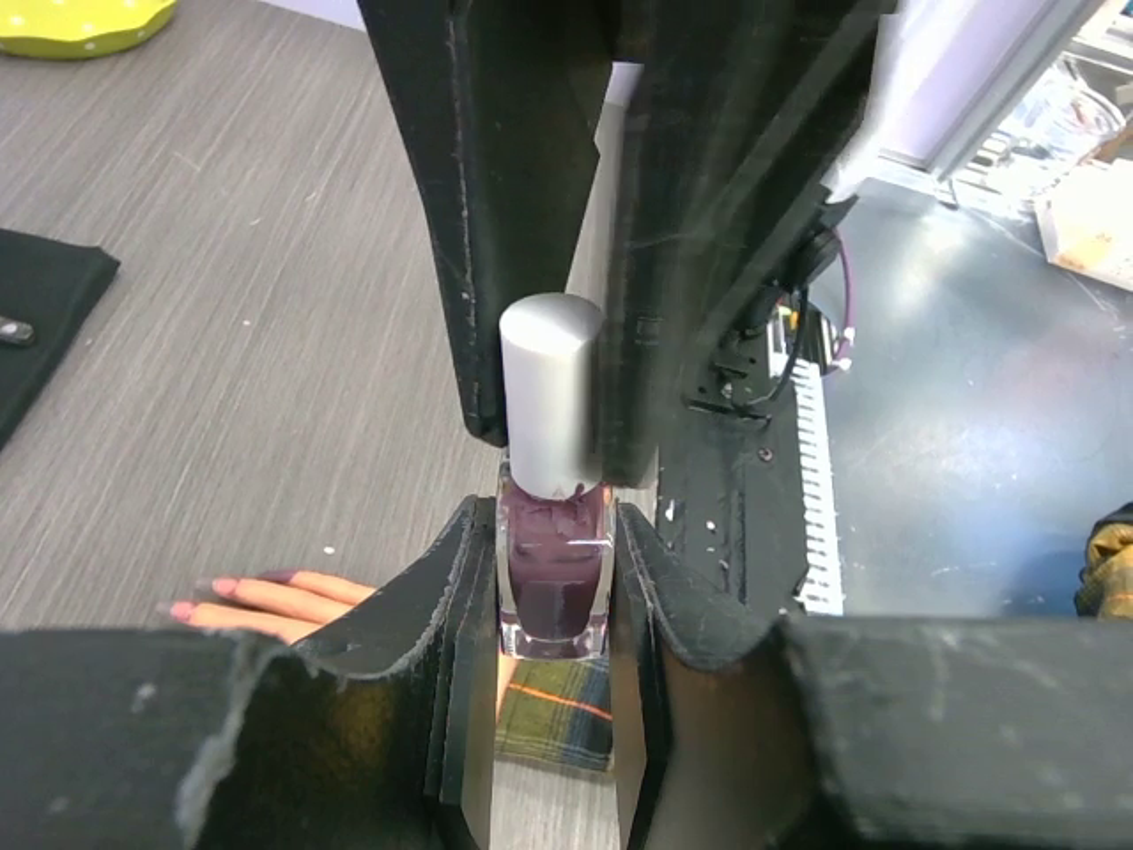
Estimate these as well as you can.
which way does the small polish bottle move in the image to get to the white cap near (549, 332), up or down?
up
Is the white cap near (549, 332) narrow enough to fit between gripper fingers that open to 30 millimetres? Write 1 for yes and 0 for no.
1
